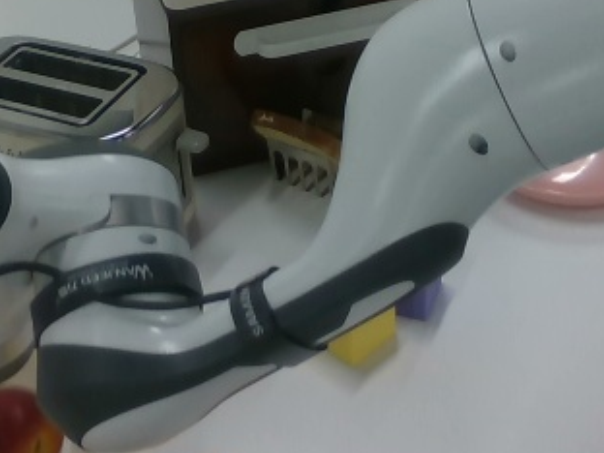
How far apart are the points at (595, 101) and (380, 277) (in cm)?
13.5
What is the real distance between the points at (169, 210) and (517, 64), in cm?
22.8
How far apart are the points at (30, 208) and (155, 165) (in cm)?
9.1
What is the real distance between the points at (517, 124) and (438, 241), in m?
0.07
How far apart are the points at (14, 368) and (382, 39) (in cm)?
37.0
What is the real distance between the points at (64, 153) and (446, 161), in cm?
23.4
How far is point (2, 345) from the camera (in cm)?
73.3
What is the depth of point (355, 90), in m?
0.61
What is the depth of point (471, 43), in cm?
57.2
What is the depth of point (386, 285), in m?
0.60
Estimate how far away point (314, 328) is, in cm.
60.8
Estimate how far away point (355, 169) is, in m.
0.60
